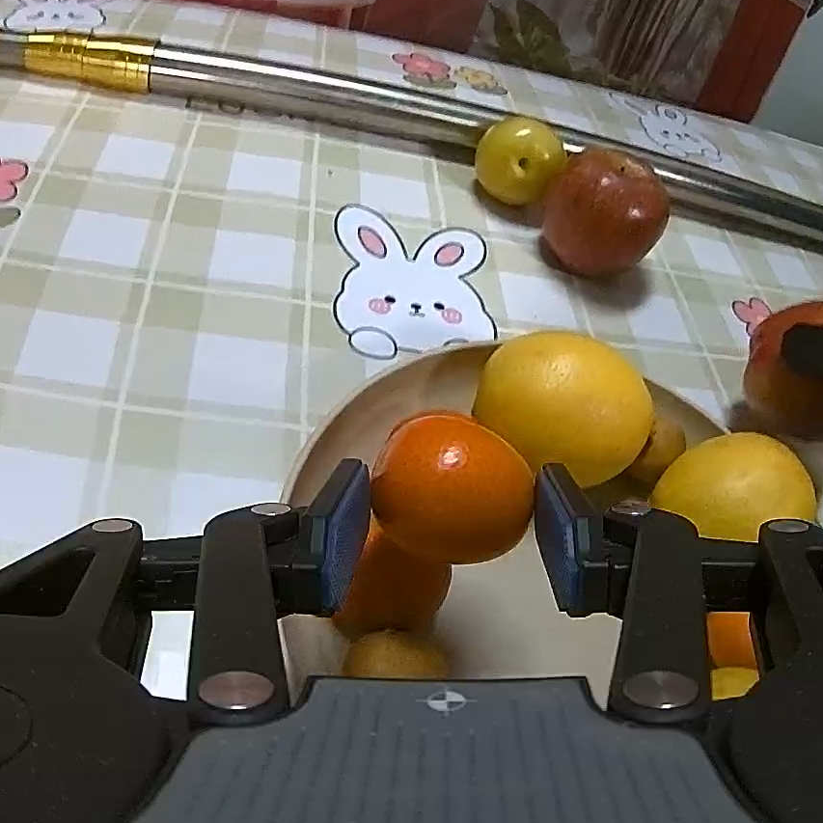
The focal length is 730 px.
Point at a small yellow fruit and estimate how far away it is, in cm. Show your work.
Location: (517, 158)
Edge pixels: (489, 198), (542, 122)
Apparent span = sqrt((542 - 489)^2 + (198 - 122)^2) = 93 px
Real span: about 4.9 cm
Distance = focal length * real span / apparent span = 730 * 4.9 / 93 = 38.5 cm
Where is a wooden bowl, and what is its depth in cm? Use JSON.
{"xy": [366, 417], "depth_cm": 23.4}
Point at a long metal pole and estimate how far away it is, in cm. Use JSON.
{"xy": [288, 100], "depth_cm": 37.7}
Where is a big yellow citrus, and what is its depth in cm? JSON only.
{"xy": [562, 407], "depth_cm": 22.9}
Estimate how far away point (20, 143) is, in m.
0.309
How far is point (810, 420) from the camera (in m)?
0.264
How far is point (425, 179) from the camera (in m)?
0.382
